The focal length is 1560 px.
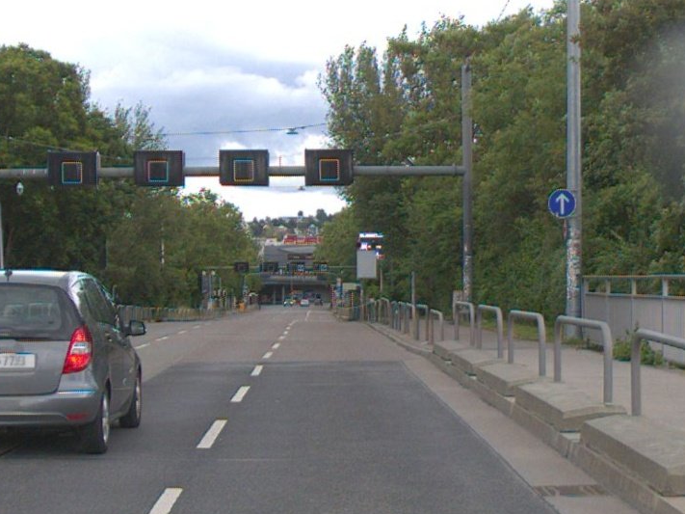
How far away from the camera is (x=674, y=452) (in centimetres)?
1037

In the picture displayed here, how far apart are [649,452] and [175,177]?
47952 millimetres

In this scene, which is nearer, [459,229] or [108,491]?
[108,491]

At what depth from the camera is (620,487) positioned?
36.7 feet

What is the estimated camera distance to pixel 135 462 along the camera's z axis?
43.2ft

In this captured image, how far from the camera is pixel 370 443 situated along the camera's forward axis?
48.0ft

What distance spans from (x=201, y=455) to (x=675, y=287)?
47.7ft

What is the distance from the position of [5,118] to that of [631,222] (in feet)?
140

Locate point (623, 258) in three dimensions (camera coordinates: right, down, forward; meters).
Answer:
(5.97, 0.04, 32.96)

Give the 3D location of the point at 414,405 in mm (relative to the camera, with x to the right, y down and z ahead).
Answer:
(897, 1755, 19307)

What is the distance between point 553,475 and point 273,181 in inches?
1852

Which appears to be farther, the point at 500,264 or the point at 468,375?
the point at 500,264

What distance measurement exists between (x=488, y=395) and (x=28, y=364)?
8434mm

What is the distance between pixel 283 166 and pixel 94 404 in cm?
4552

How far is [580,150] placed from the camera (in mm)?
39067

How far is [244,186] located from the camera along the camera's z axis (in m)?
58.4

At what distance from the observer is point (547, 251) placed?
42.6 meters

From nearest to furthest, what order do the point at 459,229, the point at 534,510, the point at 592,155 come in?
the point at 534,510
the point at 592,155
the point at 459,229

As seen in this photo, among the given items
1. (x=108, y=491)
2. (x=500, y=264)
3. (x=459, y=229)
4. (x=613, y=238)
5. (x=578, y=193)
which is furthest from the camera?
(x=459, y=229)

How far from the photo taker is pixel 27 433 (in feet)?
41.0

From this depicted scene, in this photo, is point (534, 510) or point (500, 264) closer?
point (534, 510)

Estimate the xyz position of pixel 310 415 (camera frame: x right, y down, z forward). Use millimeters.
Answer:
(-372, 1747, 18058)

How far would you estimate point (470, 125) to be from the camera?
191 ft
